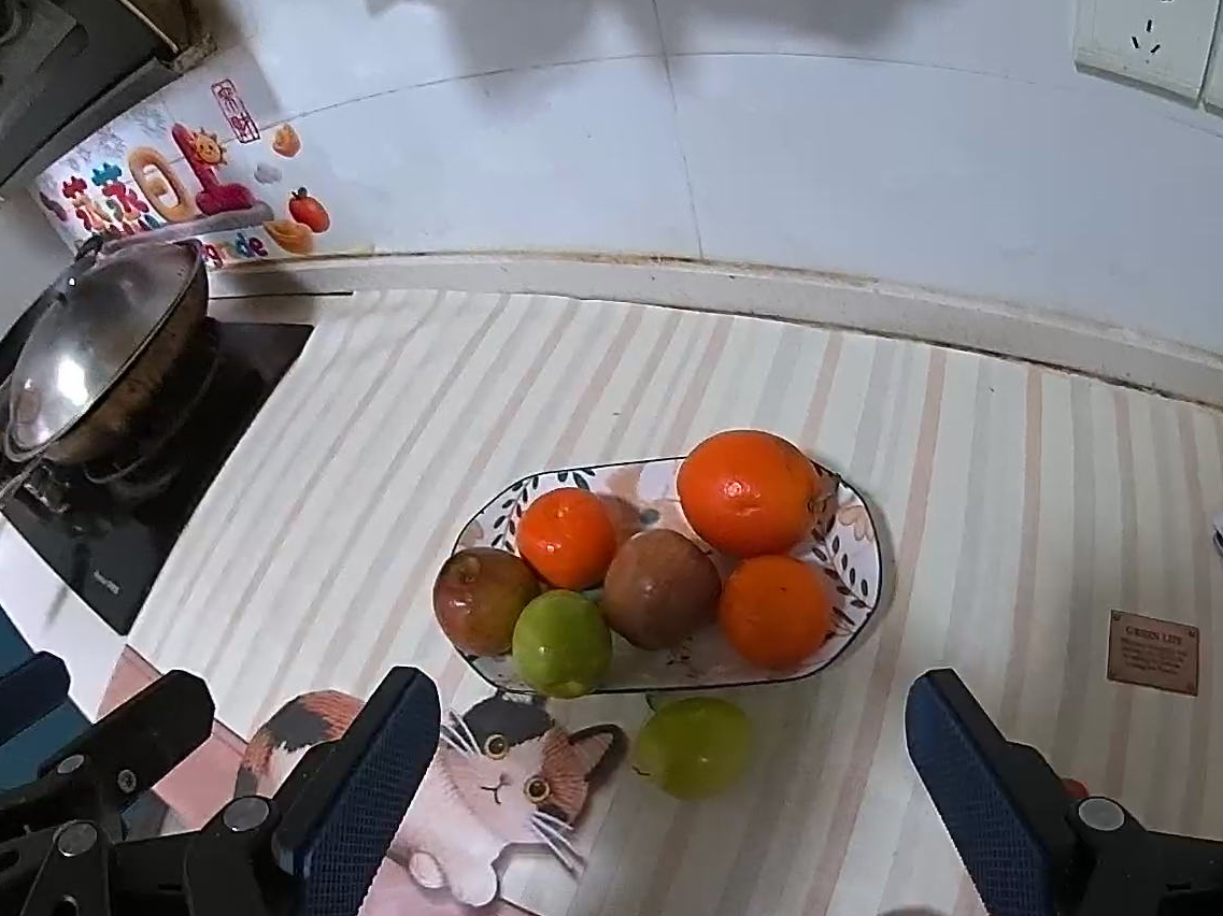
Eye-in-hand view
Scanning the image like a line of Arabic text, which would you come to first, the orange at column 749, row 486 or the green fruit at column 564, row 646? the orange
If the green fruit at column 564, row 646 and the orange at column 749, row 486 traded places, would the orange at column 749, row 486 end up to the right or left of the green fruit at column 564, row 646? left
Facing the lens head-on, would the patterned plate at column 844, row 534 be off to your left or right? left
